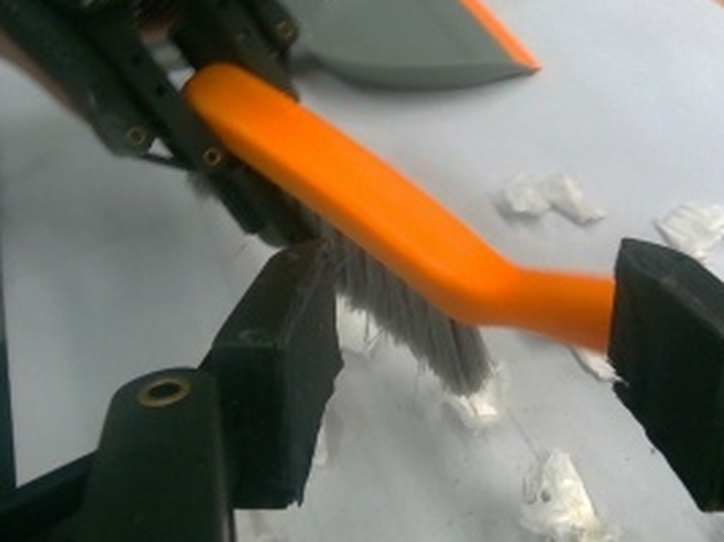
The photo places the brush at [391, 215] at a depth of 15.9 cm.
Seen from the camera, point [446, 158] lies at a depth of 34.4 cm.
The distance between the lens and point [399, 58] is 40.0 cm.
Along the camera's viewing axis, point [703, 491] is 7.4 cm out.
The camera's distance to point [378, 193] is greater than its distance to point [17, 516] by 9.6 cm.
